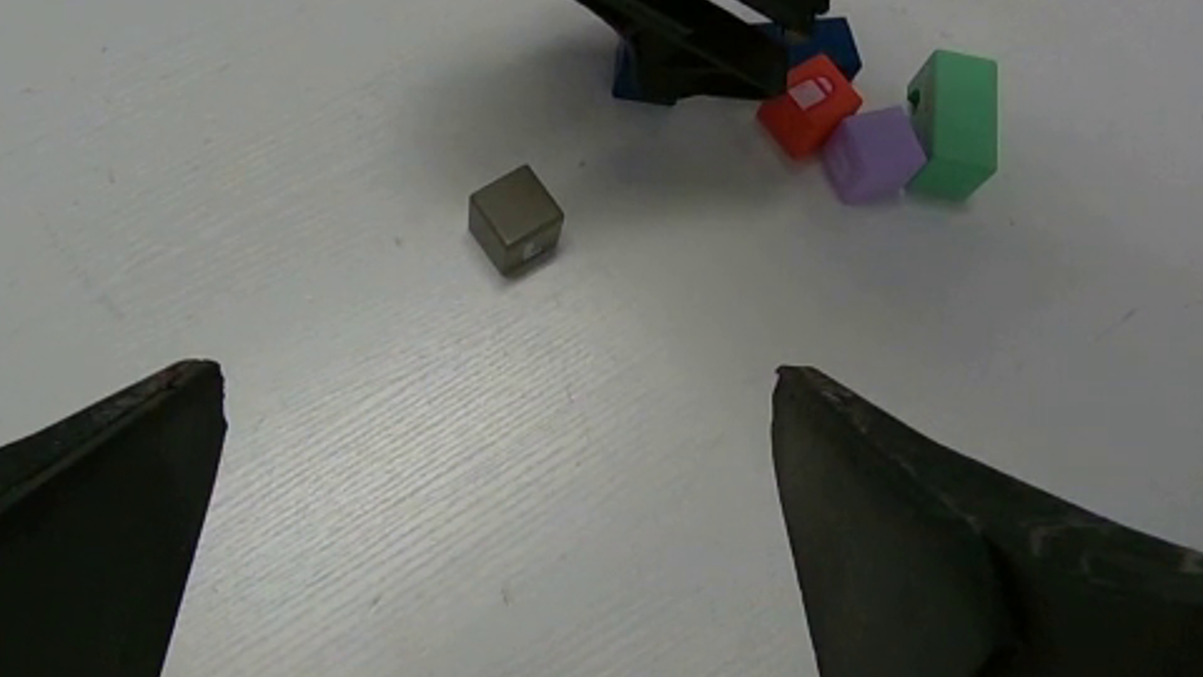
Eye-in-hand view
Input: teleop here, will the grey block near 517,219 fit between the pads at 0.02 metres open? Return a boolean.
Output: false
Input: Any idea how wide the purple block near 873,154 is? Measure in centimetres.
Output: 4.0 centimetres
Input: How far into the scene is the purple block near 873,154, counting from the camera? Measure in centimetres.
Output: 42.4 centimetres
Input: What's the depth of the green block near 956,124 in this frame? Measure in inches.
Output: 17.1 inches
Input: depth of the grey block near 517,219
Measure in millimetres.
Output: 397 millimetres
